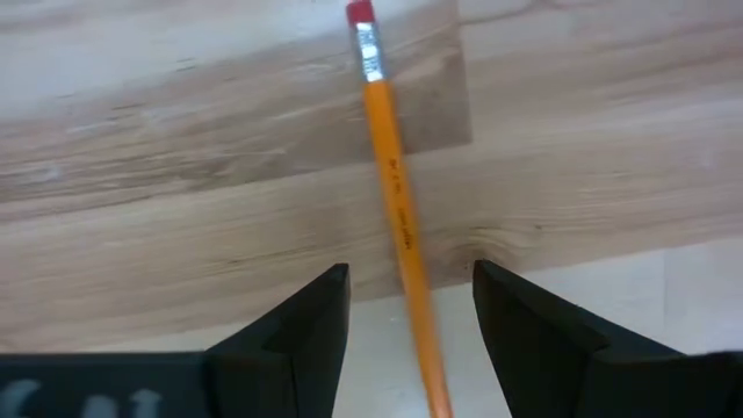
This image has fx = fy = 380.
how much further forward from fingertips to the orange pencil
About 1.0 cm

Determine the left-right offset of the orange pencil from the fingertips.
1.0 cm to the left

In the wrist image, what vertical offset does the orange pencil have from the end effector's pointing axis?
5.2 cm up

